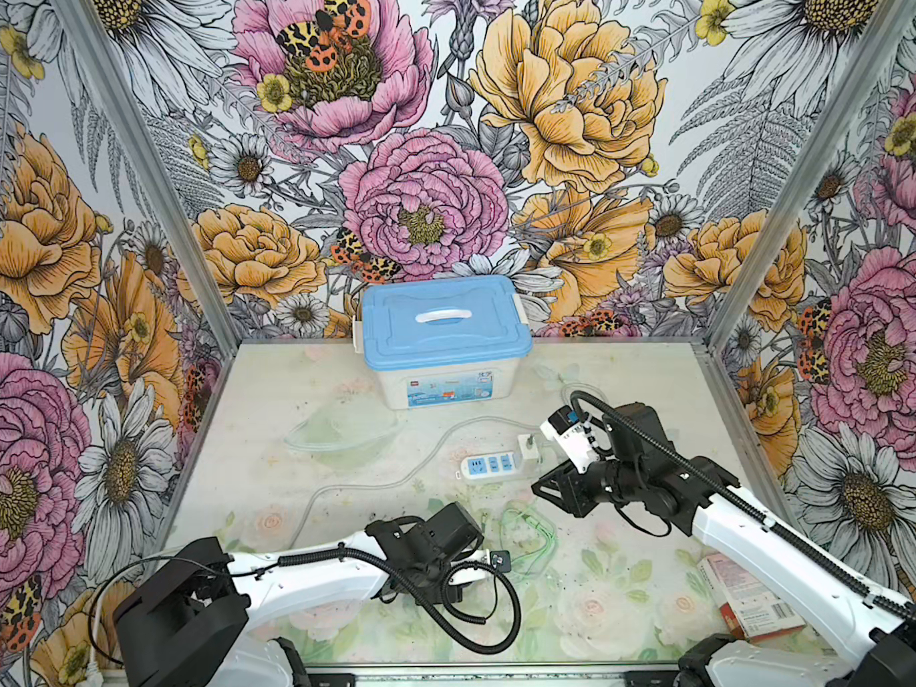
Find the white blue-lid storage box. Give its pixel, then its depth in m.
(429, 341), 0.999 m
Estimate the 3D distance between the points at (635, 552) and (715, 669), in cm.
28.3
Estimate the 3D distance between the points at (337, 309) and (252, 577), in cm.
83.4
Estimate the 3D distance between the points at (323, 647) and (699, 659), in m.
0.550
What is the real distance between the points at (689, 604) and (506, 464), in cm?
38.7
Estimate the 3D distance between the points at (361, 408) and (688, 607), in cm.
72.6
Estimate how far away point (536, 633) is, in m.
0.820
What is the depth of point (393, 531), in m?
0.630
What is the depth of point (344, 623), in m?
0.830
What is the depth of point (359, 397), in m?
1.132
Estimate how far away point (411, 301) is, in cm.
106.9
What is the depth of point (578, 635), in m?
0.818
